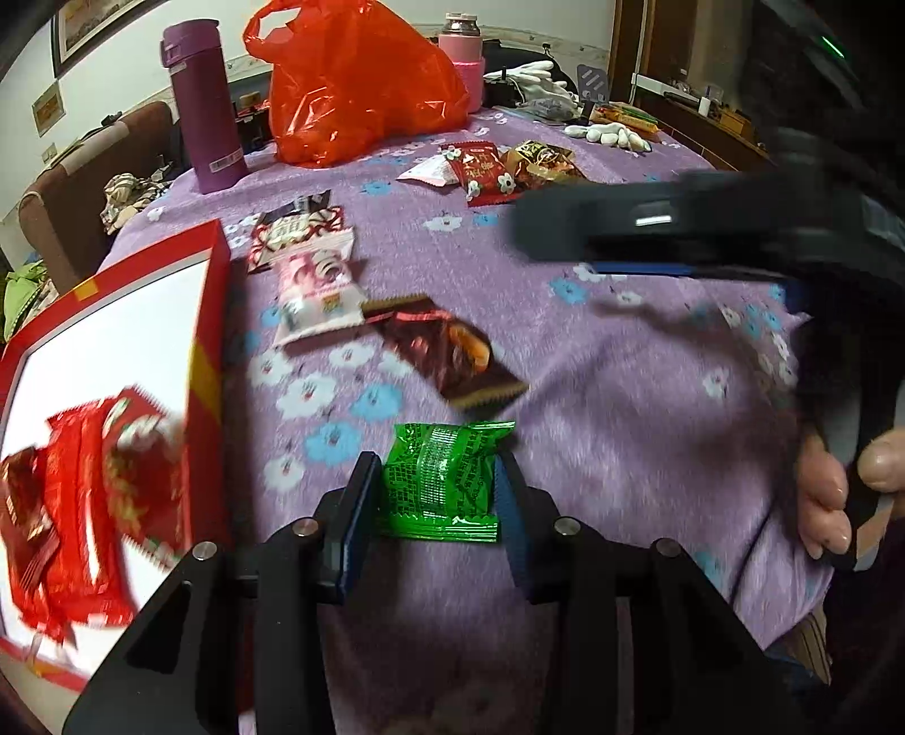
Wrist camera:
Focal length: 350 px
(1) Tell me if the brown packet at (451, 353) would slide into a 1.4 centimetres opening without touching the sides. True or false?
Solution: False.
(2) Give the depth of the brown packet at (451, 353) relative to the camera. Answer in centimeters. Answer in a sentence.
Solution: The z-distance from the camera to the brown packet at (451, 353) is 14.7 centimetres.
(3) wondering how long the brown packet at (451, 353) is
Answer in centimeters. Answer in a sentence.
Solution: The longest measurement of the brown packet at (451, 353) is around 6.5 centimetres.
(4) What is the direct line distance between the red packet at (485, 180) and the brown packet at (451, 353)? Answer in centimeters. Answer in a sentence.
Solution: A string stretched from the red packet at (485, 180) to the brown packet at (451, 353) would measure 18.2 centimetres.
